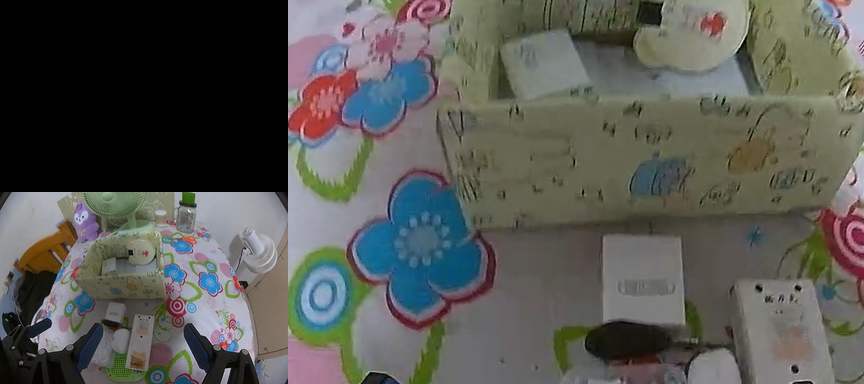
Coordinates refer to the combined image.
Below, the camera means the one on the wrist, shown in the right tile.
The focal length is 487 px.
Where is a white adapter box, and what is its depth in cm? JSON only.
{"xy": [643, 281], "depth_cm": 22.9}
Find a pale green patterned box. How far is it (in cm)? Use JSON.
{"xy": [645, 158], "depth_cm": 20.7}
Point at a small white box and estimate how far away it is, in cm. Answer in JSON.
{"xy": [546, 67], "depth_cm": 27.4}
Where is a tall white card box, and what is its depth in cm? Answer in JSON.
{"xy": [779, 335], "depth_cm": 22.0}
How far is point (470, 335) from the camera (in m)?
0.237
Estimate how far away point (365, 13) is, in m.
0.351
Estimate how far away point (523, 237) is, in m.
0.263
